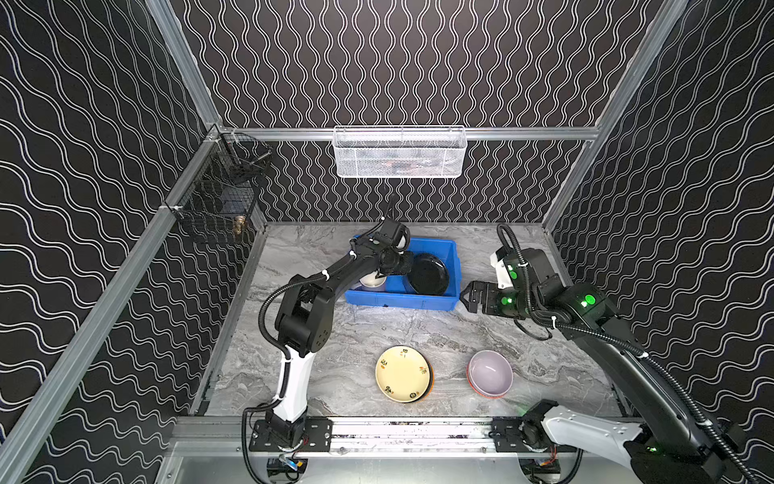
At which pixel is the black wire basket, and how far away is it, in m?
(217, 205), 0.952 m
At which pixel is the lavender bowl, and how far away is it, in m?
(489, 373), 0.831 m
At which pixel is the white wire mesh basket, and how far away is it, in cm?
(436, 156), 96.3 cm
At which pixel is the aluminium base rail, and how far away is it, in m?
(325, 437), 0.751 m
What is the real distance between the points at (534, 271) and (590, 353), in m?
0.143
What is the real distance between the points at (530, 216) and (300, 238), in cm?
93.9
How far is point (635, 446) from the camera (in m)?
0.459
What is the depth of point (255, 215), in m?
1.207
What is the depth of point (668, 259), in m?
0.707
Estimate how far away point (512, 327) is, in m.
0.946
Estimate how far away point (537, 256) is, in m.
0.499
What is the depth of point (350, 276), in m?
0.620
